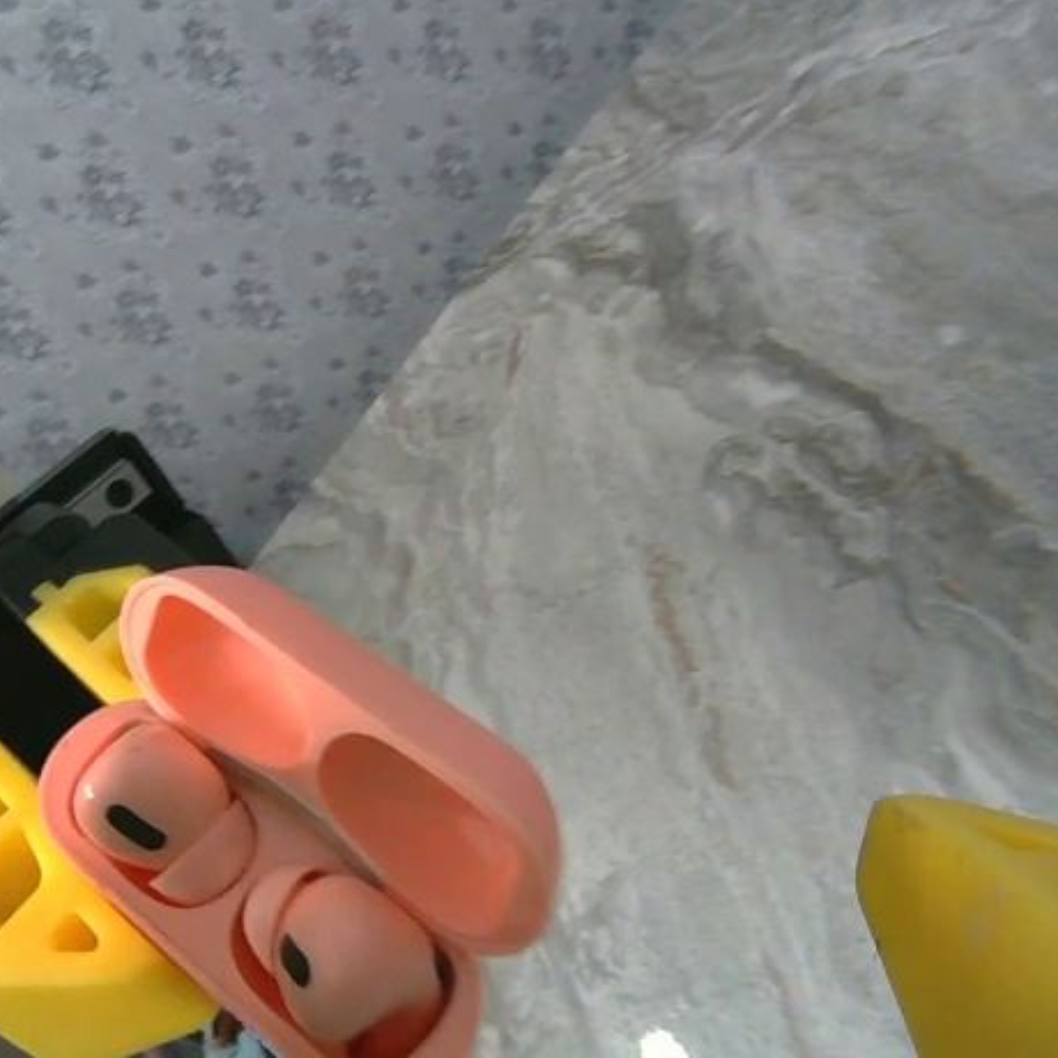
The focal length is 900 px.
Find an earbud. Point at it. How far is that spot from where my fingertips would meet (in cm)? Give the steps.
Where the fingertips would meet: pixel (420, 847), depth ≈ 9.3 cm
Earbud: pixel (155, 803), depth ≈ 9.6 cm
Forward = object depth − fingertip depth = 9.6 − 9.3 = 0.3 cm
Right of the fingertips ≈ -2.8 cm
Down from the fingertips ≈ -0.4 cm
Straight-line distance = √(forward² + right² + down²) = √(0.3² + (-2.8)² + (-0.4)²) = 2.8 cm
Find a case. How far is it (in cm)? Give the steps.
Pixel: (357, 776)
Edges: (113, 706), (475, 954)
Span in pixels = √((475 − 113)² + (954 − 706)²) = 439 px
Physical span ≈ 5.0 cm
Distance from the camera = focal length × physical span ÷ span in pixels = 900 × 5.0 ÷ 439 = 10.3 cm
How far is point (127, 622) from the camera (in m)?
0.11
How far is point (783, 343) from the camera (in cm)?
42.9
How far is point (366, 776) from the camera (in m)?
0.10
